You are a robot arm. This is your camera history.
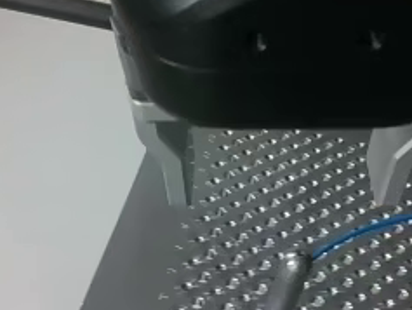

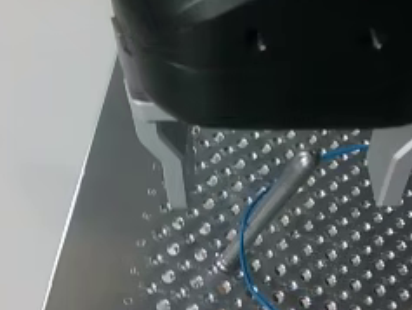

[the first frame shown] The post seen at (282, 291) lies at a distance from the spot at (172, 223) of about 19.8 cm.
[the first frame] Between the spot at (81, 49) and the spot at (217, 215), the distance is 24.1 cm.
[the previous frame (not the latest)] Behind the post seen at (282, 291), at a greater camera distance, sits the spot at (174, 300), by 14.6 cm.
